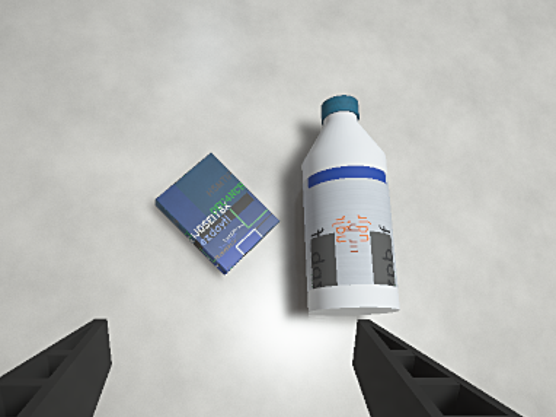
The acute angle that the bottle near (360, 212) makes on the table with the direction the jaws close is 90 deg.
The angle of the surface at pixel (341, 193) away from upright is 60 deg.
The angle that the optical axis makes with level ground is 66 deg.
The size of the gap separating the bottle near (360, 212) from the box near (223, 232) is 1.9 cm.
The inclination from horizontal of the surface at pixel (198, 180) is 0 deg.
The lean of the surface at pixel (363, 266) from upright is 81 deg.
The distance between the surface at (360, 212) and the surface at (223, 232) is 10.1 cm.
